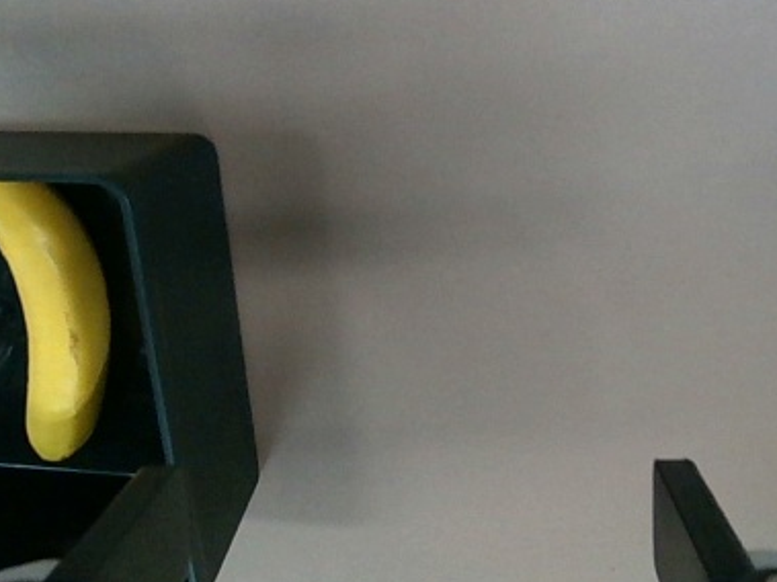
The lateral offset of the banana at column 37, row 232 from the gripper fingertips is 8.2 inches left.
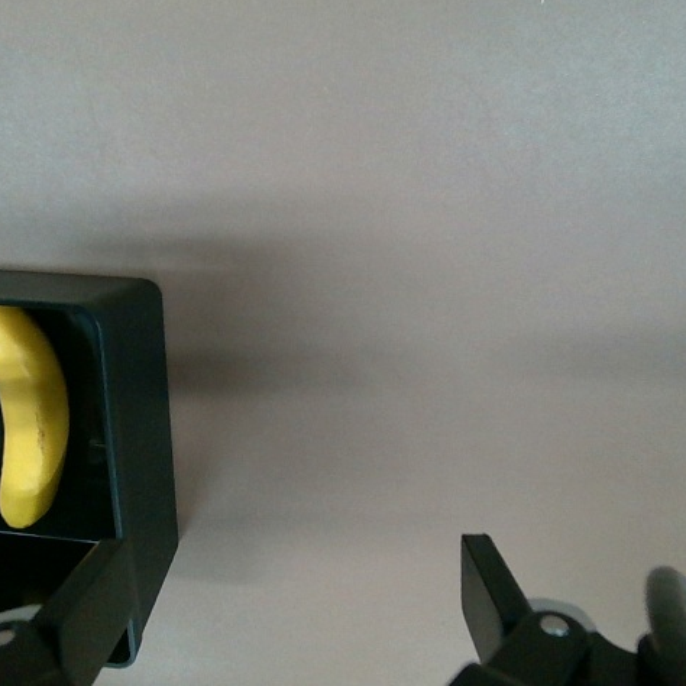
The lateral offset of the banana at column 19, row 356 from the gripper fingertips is 7.5 inches left.
